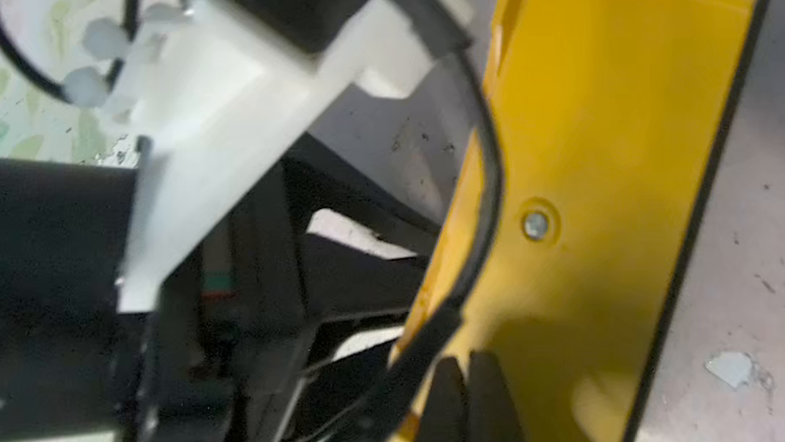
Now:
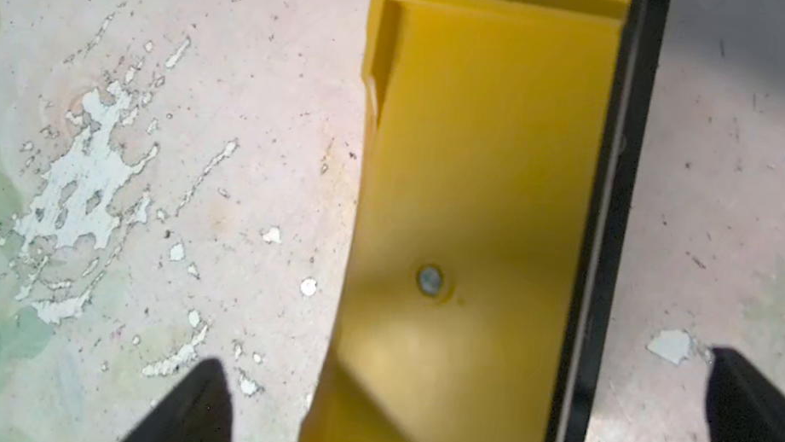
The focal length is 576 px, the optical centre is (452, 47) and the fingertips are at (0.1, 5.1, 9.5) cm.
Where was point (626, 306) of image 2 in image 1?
[687, 321]
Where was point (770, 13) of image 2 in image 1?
out of view
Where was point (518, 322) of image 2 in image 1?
[621, 273]
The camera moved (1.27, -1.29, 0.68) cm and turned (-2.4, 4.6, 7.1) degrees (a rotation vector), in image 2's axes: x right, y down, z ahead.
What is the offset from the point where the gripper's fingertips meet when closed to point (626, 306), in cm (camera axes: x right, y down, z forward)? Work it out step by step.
Match in image 1: (687, 321)
Lens distortion: small
Without the rotation = (687, 321) rotated by (2.4, -4.6, -7.1) degrees = (660, 258)
Shift in y = 258 - 306 = -48 px
Pixels from centre = 258 - 47 = 211 px
Depth = (focal length * move down - pixels from centre * move ahead) / shift = (576 * (-1.29) - 211 * 0.68) / (-48) = (-743.04 - 143.48) / (-48) = -886.52 / (-48) = 18.5 cm
Right of the camera ~ 5.6 cm
Down from the camera ~ 7.7 cm
Offset = (right, down, depth) - fingertips = (5.6, 7.7, 18.5) - (0.1, 5.1, 9.5) = (5.5, 2.6, 9.0) cm
If I closed now, would that point be between the fingertips? no
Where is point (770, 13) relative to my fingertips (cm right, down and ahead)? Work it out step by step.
Match in image 1: out of view, so can't triangulate
Depth by eye ~ 17.1 cm
Right of the camera = (x - centre x) * depth / focal length = (770 - 452) * 17.1 / 576 = 9.4 cm
Down from the camera = (y - centre y) * depth / focal length = (13 - 47) * 17.1 / 576 = -1.0 cm
Offset = (right, down, depth) - fingertips = (9.4, -1.0, 17.1) - (0.1, 5.1, 9.5) = (9.3, -6.1, 7.6) cm
If I closed now, would that point be between the fingertips? no
